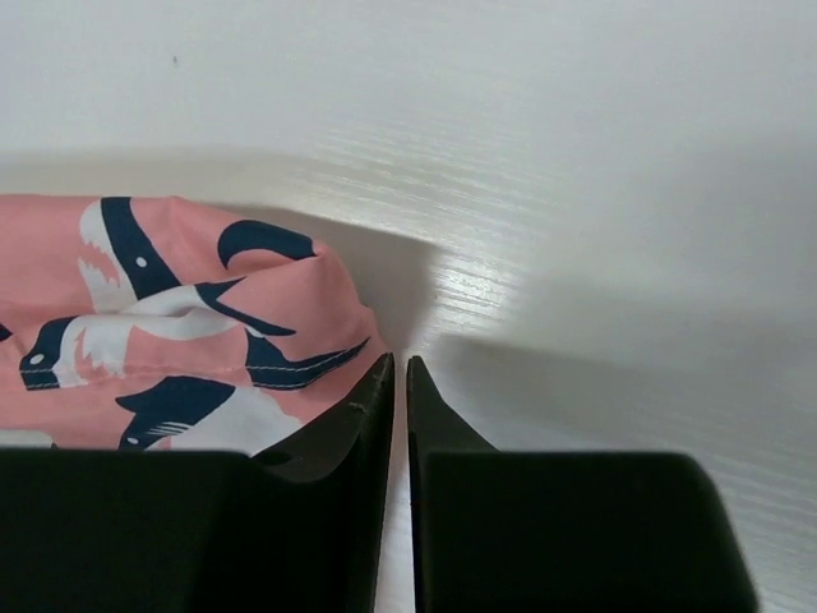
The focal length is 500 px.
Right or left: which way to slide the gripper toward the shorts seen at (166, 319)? Left
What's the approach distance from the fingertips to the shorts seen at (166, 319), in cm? 1.0 centimeters
